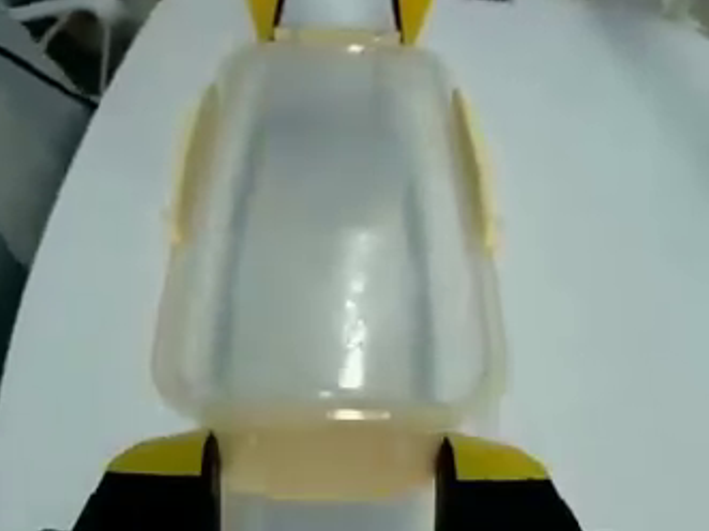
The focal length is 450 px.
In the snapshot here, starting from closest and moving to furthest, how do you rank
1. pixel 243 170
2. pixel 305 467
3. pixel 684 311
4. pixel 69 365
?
1. pixel 305 467
2. pixel 243 170
3. pixel 69 365
4. pixel 684 311

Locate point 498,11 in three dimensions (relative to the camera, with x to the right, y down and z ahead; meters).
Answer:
(0.153, -0.257, 0.398)

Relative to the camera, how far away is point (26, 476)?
176 millimetres

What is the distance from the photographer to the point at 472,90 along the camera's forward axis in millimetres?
329

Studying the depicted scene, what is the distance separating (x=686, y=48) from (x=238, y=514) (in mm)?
682

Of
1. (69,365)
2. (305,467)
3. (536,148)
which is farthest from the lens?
(536,148)

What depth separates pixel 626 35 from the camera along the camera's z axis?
41.4 cm

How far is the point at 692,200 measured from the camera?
0.972 ft

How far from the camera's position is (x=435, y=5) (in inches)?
15.41

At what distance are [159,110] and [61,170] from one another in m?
0.088

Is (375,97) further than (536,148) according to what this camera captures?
No

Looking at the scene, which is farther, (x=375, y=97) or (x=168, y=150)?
(x=168, y=150)

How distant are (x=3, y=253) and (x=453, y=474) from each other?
0.294 m

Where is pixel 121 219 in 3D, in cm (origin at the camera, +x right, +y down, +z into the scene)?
(-14.5, -2.7, 25.5)

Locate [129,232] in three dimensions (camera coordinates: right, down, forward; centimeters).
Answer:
(-13.6, -1.9, 25.0)

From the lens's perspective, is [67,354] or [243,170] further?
[67,354]

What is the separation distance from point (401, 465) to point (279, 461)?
3.4 centimetres

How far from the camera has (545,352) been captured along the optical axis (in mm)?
232

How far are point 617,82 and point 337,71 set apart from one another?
1.067 feet

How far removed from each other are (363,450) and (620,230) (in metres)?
0.250

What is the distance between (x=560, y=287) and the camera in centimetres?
25.2

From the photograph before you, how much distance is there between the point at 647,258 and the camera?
0.266 meters

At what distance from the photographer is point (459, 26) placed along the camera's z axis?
1.230 ft
